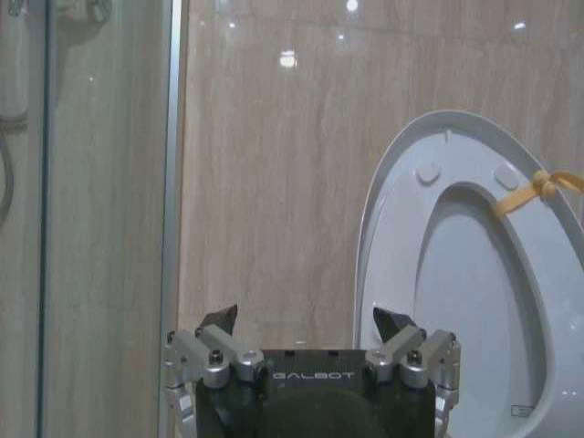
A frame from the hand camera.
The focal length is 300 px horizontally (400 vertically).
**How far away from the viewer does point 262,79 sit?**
75.8 cm

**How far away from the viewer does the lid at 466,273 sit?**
49.4 cm

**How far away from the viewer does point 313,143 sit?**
75.5 cm

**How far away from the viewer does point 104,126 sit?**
71.8 cm

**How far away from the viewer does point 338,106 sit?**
75.3 cm

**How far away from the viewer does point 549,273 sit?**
44.5 cm

